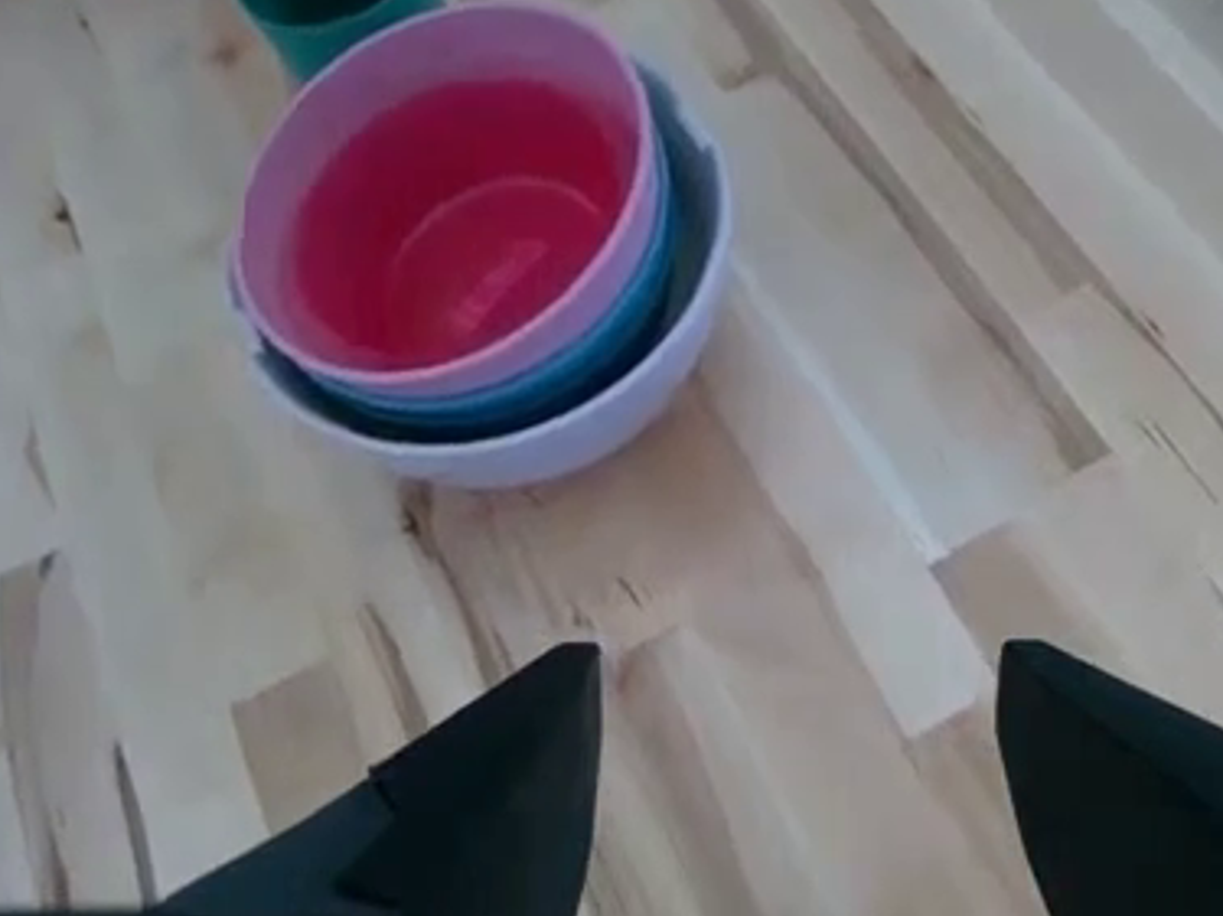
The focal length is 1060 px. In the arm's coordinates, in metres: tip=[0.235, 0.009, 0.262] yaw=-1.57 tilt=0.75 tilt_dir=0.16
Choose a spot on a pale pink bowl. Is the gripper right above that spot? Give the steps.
Pale pink bowl: pixel (487, 40)
Going straight down, the gripper lands at: (858, 863)
Gap right in the picture ≈ -0.116 m
Gap up in the picture ≈ 0.275 m
Picture right, in the arm's axes = (cos(yaw), sin(yaw)) = (cos(-1.57), sin(-1.57)) = (0.001, -1.000)
Picture up, in the arm's axes = (-sin(yaw), cos(yaw)) = (1.000, 0.001)
Move = gap right × picture right + gap up × picture up = -0.116 × (0.001, -1.000) + 0.275 × (1.000, 0.001) = (0.275, 0.116) m
Goal = tip + move = (0.235, 0.009) + (0.275, 0.116) = (0.510, 0.125) m
Distance to move = √(0.275² + 0.116²) = 0.298 m
Lined up (within 0.02 m)? 0.298 ≥ 0.02, so no
